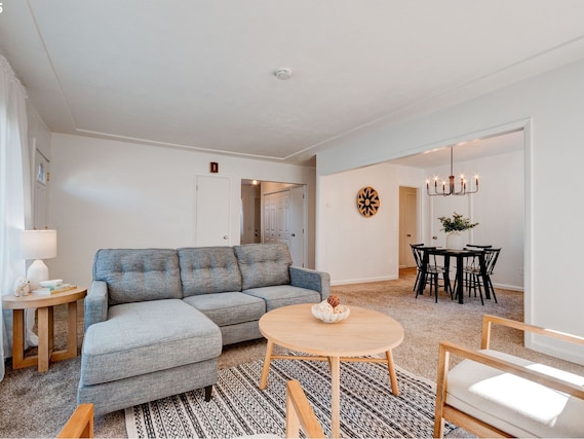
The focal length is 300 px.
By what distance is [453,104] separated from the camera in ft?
10.7

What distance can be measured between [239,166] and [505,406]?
17.2 feet

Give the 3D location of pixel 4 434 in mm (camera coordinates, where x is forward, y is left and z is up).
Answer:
(1514, 1496, -1115)

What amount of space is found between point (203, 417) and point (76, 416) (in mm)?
973

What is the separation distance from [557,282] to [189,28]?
349 cm

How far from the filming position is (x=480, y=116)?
10.1 feet

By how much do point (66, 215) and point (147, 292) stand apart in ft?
8.99

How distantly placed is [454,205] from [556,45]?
15.0 feet

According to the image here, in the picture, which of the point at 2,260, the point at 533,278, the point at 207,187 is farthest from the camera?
the point at 207,187

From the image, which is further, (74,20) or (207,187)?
(207,187)

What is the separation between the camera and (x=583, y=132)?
8.06ft

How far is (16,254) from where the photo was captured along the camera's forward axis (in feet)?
8.30

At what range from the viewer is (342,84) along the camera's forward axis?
2.82 meters

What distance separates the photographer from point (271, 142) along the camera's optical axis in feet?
15.6

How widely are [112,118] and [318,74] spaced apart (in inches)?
106

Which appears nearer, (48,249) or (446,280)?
(48,249)

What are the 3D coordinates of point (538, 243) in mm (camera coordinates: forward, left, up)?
(2707, -2174, -209)

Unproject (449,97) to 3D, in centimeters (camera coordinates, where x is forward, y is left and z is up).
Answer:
(310, -160, 125)

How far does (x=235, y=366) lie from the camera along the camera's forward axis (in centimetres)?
231

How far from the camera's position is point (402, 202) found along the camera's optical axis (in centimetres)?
808

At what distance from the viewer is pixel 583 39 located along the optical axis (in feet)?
7.15

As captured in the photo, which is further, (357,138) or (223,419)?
(357,138)

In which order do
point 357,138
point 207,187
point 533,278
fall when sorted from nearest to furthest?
point 533,278
point 357,138
point 207,187
